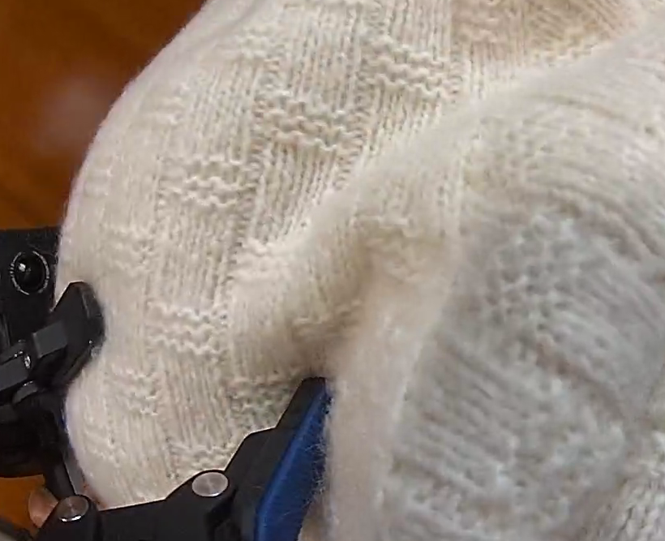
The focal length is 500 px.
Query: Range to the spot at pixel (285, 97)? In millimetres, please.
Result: In this image, the depth of the spot at pixel (285, 97) is roughly 121 mm.
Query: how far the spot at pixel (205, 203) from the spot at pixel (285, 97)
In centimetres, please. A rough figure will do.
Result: A straight line from the spot at pixel (205, 203) to the spot at pixel (285, 97) would be 4 cm long.
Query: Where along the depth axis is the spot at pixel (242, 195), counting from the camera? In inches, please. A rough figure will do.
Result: The spot at pixel (242, 195) appears at a camera distance of 5 in.
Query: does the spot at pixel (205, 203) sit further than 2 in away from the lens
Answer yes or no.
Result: Yes
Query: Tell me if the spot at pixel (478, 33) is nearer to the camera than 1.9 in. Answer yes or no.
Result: No
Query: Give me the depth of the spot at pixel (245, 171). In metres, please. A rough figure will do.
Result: The camera is separated from the spot at pixel (245, 171) by 0.13 m.
